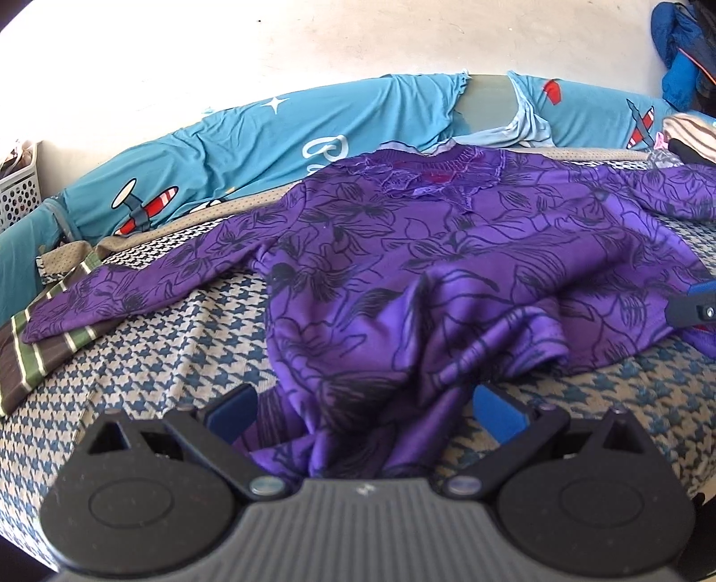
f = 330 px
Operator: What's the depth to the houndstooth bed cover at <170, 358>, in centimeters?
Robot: roughly 24.9 cm
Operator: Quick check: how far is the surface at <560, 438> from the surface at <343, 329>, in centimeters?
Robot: roughly 14.8 cm
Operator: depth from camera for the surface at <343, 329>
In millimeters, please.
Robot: roughly 207 mm
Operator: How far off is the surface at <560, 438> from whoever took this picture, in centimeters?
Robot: roughly 8.0 cm
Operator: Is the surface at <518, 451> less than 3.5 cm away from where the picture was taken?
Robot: no
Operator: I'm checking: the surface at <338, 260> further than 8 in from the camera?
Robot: yes
